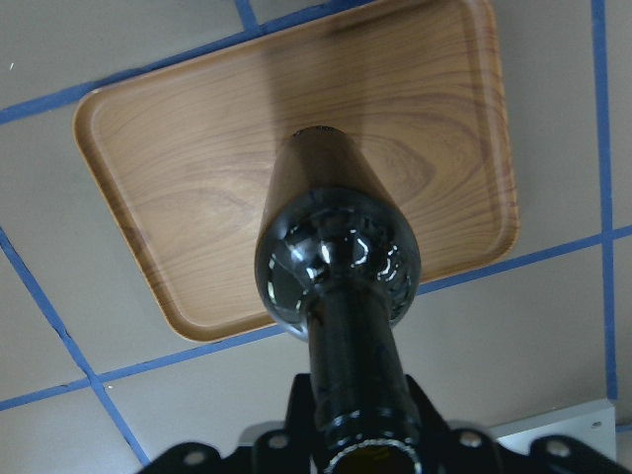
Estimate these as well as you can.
The point at (400, 421) lies at roughly 11.5 cm from the camera.
The distance from the camera to the point at (89, 355) exceeds that to the point at (321, 341) by 27.3 cm.
Out of the point at (68, 361) and the point at (380, 65), closest to the camera is the point at (380, 65).
The depth at the point at (333, 425) is 11.4 cm.
The depth of the point at (104, 390) is 43.6 cm.
